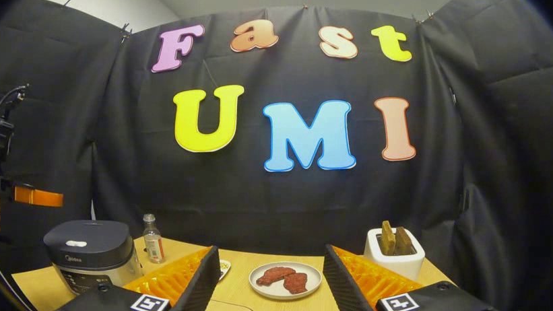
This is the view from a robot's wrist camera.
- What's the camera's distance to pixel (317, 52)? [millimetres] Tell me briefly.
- That's 858 mm.
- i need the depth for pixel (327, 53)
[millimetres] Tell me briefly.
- Around 860 mm.
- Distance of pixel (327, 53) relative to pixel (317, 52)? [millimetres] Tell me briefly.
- I get 47 mm.
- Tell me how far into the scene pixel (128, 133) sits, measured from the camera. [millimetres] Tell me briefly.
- Looks like 830 mm.
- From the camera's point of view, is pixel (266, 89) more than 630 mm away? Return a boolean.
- True
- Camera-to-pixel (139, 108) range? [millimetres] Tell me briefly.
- Depth: 852 mm.
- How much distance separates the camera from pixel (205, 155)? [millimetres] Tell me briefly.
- 820 mm from the camera.
